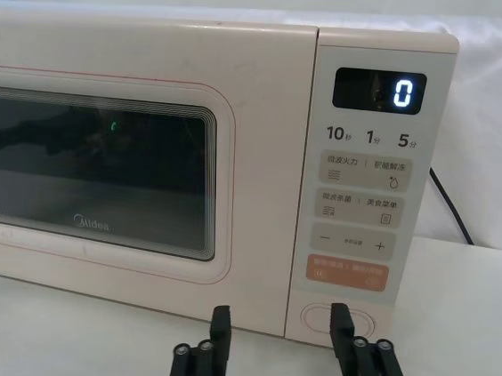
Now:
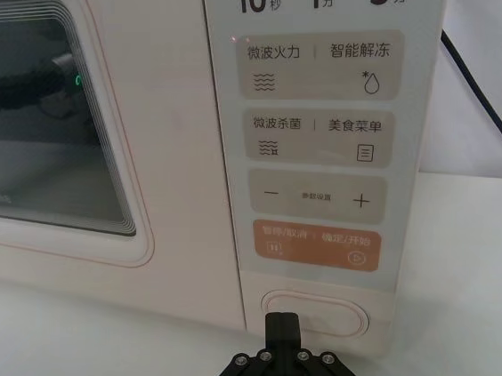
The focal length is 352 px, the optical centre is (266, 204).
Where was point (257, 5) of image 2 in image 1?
[338, 136]
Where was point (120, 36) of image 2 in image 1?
[248, 137]
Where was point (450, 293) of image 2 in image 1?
[418, 319]
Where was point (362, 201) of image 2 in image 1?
[380, 246]
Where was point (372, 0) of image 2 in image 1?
[399, 144]
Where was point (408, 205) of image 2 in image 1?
[407, 251]
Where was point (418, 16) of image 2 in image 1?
[421, 155]
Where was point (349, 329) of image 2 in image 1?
[359, 333]
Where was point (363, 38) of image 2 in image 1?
[392, 160]
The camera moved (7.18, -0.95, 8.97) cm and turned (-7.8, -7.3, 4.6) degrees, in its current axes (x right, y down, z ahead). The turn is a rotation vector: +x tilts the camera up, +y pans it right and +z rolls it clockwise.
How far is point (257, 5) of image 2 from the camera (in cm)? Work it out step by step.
In image 1: (338, 136)
Lens distortion: small
Corrected for the turn = (338, 136) rotated by (7.8, 7.3, -4.6) degrees = (382, 73)
Disparity in x = 382 - 257 = 125 px
Pixels from centre = 382 - 266 = 116 px
Depth = (focal length × move right - pixels from centre × move ahead) / disparity = (352 × 7.18 - 116 × 8.97) / 125 = (2527.36 - 1040.52) / 125 = 1486.84 / 125 = 11.9 cm
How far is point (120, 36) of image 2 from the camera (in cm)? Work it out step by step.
In image 1: (248, 137)
Lens distortion: small
Corrected for the turn = (248, 137) rotated by (7.8, 7.3, -4.6) degrees = (286, 86)
Disparity in x = 286 - 120 = 166 px
Pixels from centre = 286 - 266 = 20 px
Depth = (focal length × move right - pixels from centre × move ahead) / disparity = (352 × 7.18 - 20 × 8.97) / 166 = (2527.36 - 179.4) / 166 = 2347.96 / 166 = 14.1 cm
